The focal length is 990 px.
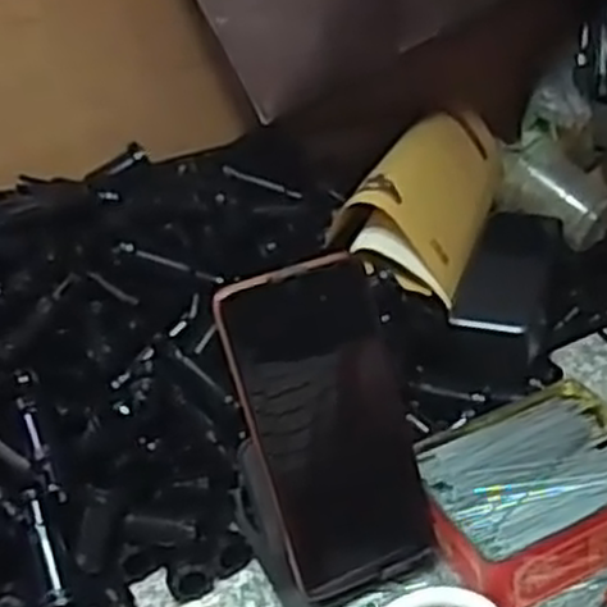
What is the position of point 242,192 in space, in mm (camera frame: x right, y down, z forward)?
(-41, -78, 740)

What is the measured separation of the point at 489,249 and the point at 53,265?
0.921 ft

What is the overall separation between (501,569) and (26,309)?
0.331 metres

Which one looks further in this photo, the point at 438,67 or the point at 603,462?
the point at 438,67

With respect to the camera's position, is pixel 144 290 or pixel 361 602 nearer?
pixel 361 602

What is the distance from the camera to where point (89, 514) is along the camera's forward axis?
545 millimetres

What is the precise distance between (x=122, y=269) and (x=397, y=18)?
9.43 inches

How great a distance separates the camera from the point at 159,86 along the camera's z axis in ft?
2.441

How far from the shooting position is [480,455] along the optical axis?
1.804 ft

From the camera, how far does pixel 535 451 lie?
552 millimetres

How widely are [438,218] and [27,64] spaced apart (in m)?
0.285

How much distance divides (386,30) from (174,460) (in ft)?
1.000

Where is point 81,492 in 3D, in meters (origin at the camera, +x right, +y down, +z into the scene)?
(-0.117, 0.102, 0.547)

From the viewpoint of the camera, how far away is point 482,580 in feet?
1.622

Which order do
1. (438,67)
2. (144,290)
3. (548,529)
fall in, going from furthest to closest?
(438,67) → (144,290) → (548,529)

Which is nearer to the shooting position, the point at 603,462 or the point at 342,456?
the point at 603,462

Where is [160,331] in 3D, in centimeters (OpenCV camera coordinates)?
(-8.7, 1.9, 64.0)

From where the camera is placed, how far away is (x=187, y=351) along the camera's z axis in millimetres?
633

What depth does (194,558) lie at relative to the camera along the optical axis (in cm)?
54.9

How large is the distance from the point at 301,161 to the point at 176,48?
121 millimetres

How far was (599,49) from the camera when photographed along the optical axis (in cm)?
75.7

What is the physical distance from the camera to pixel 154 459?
59.7cm

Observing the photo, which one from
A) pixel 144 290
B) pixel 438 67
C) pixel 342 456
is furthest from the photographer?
pixel 342 456
